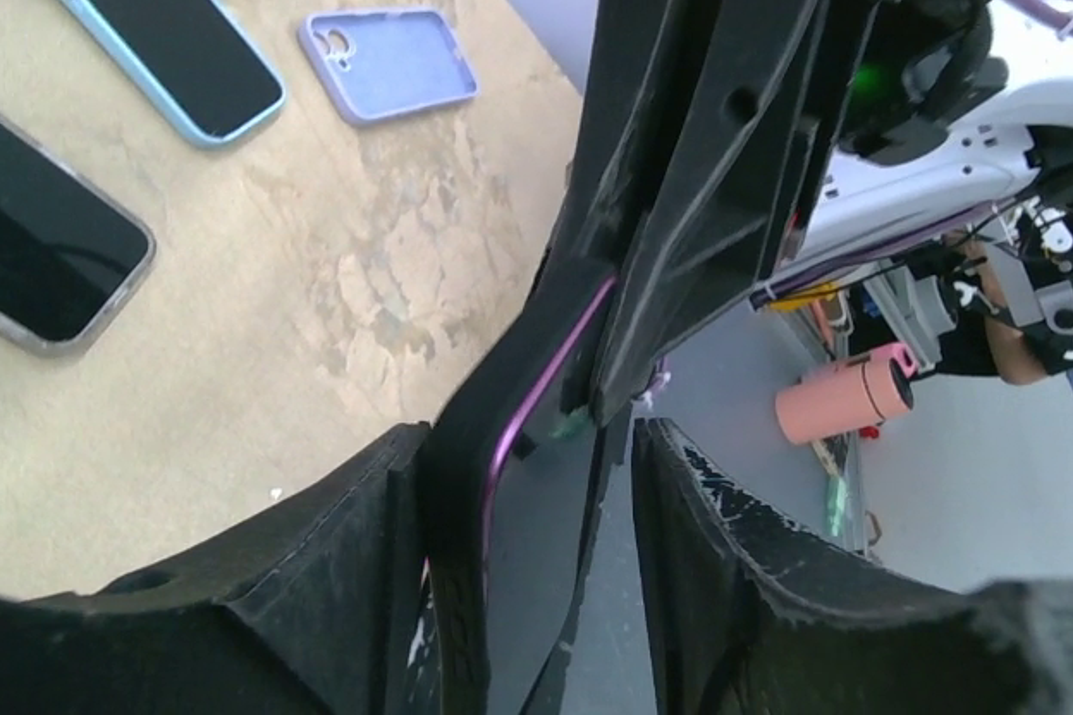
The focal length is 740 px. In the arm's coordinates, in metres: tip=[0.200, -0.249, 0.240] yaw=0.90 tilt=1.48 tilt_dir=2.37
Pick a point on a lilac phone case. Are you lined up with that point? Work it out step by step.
Lilac phone case: at (384, 54)
Where the gripper would land if it went straight down: (86, 610)
Error right in the image ≈ 0.060 m
Error up in the image ≈ 0.385 m
Image right, in the arm's axes = (cos(yaw), sin(yaw)) = (cos(0.90), sin(0.90)) = (0.622, 0.783)
Image up, in the arm's axes = (-sin(yaw), cos(yaw)) = (-0.783, 0.622)
Move = error right × image right + error up × image up = 0.060 × (0.622, 0.783) + 0.385 × (-0.783, 0.622) = (-0.264, 0.286) m
Target = tip + move = (0.200, -0.249) + (-0.264, 0.286) = (-0.064, 0.037) m
Length of the move = √((-0.264)² + 0.286²) = 0.389 m
Lined up (within 0.02 m)? 0.389 ≥ 0.02, so no
